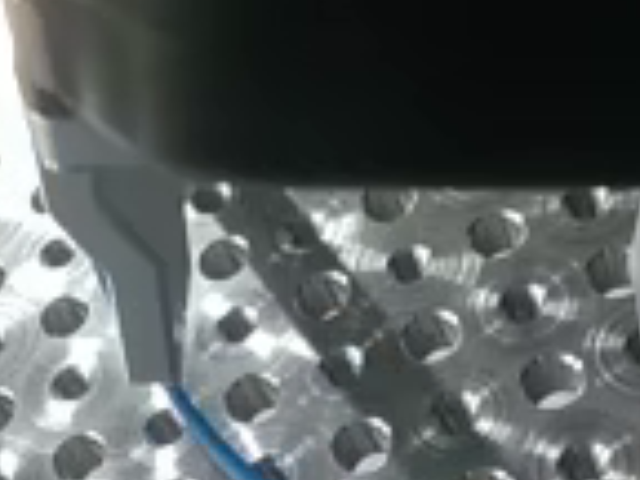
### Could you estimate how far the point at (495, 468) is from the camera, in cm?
About 18.0cm

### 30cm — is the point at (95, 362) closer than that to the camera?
Yes

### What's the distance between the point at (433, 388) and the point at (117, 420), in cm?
About 5.0cm

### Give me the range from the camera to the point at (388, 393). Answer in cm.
About 19.3cm

